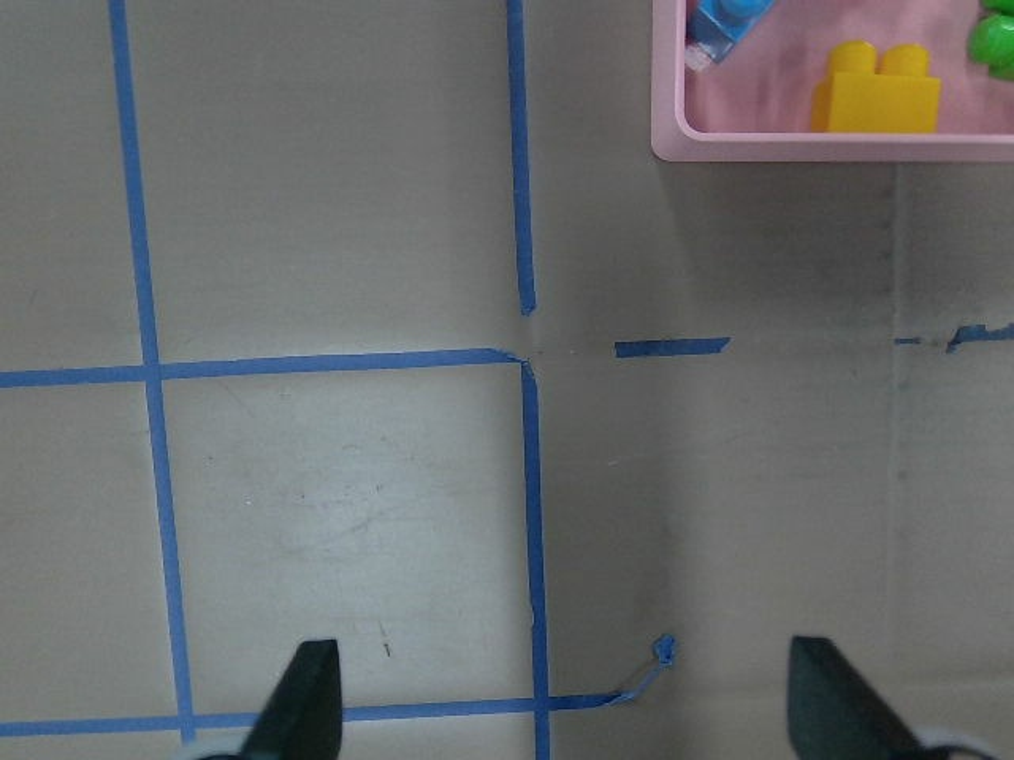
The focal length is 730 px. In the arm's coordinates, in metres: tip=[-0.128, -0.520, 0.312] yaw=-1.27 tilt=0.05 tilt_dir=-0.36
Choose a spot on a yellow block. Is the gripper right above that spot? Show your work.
Yellow block: pixel (878, 95)
Spot straight below the gripper: (519, 434)
Offset right in the picture ≈ 0.211 m
Offset up in the picture ≈ 0.201 m
Picture right, in the arm's axes = (cos(yaw), sin(yaw)) = (cos(-1.27), sin(-1.27)) = (0.296, -0.955)
Picture up, in the arm's axes = (-sin(yaw), cos(yaw)) = (0.955, 0.296)
Move = offset right × picture right + offset up × picture up = 0.211 × (0.296, -0.955) + 0.201 × (0.955, 0.296) = (0.254, -0.142) m
Target = tip + move = (-0.128, -0.520) + (0.254, -0.142) = (0.126, -0.662) m
Distance to move = √(0.254² + (-0.142)²) = 0.291 m
Lined up (within 0.02 m)? 0.291 ≥ 0.02, so no
